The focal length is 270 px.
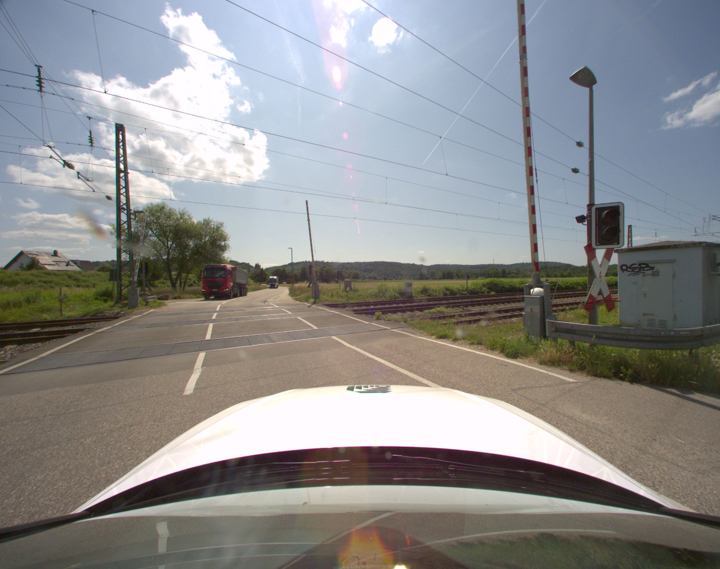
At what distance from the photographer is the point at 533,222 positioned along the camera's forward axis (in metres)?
5.79

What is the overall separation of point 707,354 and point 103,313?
2172 centimetres

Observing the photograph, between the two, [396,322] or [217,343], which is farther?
[396,322]

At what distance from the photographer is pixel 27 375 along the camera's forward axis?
5.01 metres

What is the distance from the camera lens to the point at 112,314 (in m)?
14.3

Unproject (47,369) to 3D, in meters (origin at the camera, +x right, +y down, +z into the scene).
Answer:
(-6.27, 1.69, 5.33)

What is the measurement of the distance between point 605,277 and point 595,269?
330 mm

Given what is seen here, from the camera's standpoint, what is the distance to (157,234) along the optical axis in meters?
35.3

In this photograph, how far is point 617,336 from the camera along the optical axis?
4.28 meters

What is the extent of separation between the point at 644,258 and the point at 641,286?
81cm

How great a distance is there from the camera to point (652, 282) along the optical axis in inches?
303

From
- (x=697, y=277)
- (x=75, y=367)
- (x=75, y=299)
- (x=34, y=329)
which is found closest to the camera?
(x=75, y=367)

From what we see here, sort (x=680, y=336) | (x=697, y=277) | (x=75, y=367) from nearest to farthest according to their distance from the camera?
(x=680, y=336) → (x=75, y=367) → (x=697, y=277)

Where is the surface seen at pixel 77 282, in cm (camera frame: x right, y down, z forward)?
(-4374, -5, 4096)

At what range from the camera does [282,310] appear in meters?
14.8

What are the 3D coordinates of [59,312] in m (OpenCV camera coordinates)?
(-16.22, 1.55, 14.31)

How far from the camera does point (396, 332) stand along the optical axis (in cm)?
828

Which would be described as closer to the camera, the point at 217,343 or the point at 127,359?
the point at 127,359

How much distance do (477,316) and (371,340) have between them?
24.5ft

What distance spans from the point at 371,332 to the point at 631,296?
7908mm

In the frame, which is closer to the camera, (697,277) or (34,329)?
(697,277)

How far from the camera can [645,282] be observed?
784 cm

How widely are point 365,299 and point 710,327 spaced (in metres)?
18.8
